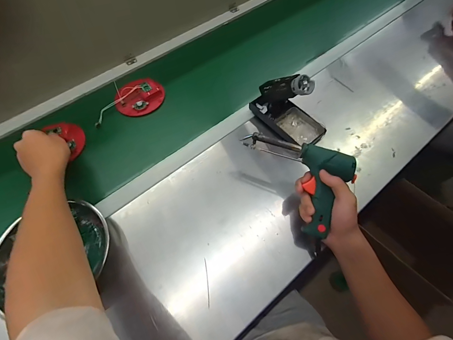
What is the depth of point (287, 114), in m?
0.46
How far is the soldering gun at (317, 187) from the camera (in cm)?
40.8
